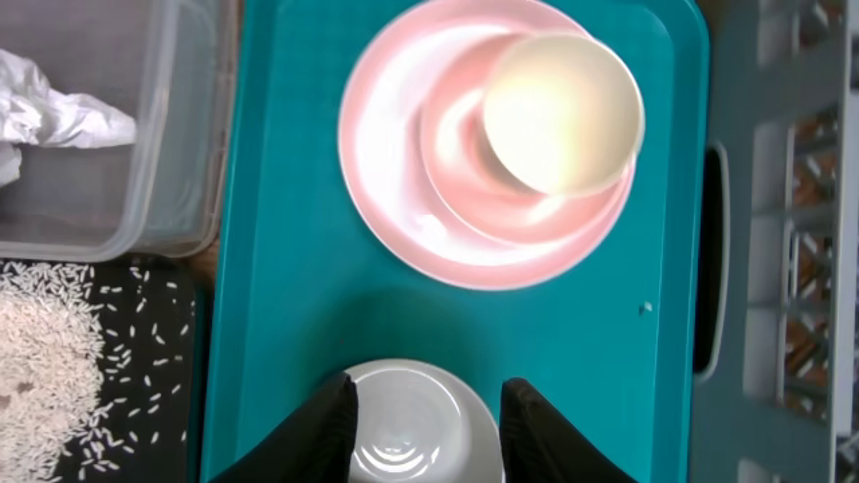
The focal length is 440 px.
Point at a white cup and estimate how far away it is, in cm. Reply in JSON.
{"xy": [561, 99], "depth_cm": 19.6}
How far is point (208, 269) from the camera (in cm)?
27.2
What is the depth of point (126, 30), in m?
0.27
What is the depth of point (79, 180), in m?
0.26
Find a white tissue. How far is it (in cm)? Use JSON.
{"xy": [48, 118], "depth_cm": 24.0}
